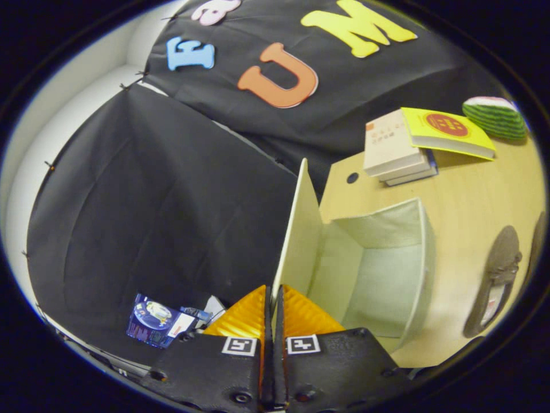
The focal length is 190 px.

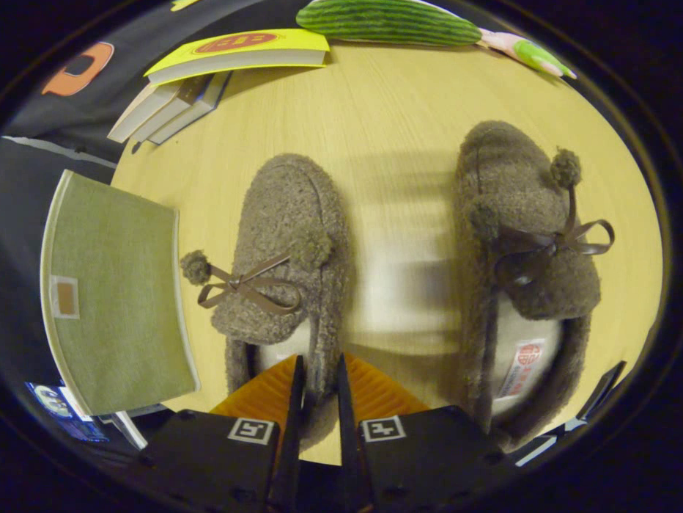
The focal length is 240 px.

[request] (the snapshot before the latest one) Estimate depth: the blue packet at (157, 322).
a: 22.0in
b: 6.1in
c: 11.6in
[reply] a
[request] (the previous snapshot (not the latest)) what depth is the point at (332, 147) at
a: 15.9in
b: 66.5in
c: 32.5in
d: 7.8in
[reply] c
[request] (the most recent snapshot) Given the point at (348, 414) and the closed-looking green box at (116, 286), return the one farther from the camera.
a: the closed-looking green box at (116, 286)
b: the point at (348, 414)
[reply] a
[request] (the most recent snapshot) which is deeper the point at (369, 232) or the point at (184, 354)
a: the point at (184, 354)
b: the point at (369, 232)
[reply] a
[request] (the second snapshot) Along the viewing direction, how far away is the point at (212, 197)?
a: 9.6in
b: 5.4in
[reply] a
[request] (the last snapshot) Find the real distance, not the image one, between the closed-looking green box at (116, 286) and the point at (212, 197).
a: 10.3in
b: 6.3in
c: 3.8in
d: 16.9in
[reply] b
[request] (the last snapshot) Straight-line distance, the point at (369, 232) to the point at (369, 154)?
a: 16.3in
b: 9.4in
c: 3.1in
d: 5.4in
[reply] c
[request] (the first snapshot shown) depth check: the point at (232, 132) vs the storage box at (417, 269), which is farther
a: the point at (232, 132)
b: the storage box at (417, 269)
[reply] a
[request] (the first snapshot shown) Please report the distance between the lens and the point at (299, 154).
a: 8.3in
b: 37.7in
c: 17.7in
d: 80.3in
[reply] b
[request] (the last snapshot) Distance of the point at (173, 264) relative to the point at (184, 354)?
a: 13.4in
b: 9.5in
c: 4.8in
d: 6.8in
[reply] c
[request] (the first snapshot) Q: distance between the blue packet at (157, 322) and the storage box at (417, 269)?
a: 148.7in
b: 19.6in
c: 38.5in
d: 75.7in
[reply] c
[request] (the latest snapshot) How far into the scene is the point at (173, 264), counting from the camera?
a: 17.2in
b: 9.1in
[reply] b
